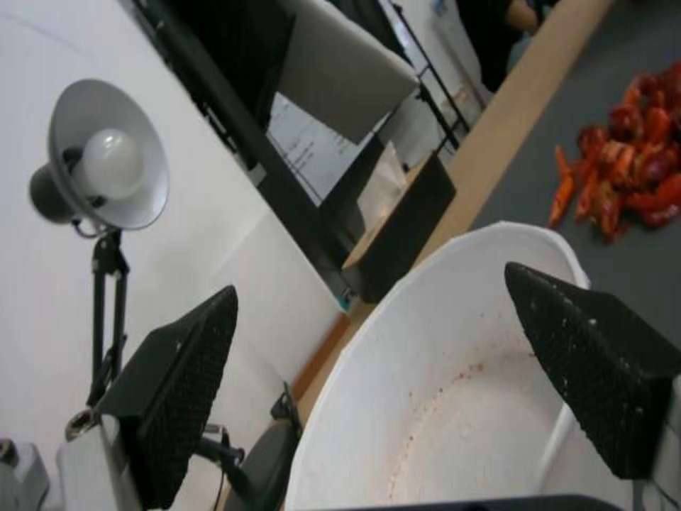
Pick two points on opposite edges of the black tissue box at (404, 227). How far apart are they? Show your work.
Physical span ≈ 8.3 cm
Edge pixels: (387, 215), (425, 243)
Span in pixels = √((425 - 387)² + (243 - 215)²) = 47 px
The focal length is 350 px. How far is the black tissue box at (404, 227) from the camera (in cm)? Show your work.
Depth = focal length × physical span / span in pixels = 350 × 8.3 / 47 = 61.8 cm
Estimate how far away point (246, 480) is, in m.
0.554
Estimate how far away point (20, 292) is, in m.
0.620
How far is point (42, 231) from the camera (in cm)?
62.4
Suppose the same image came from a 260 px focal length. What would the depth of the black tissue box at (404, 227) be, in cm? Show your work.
Depth = focal length × physical span / span in pixels = 260 × 8.3 / 47 = 45.9 cm
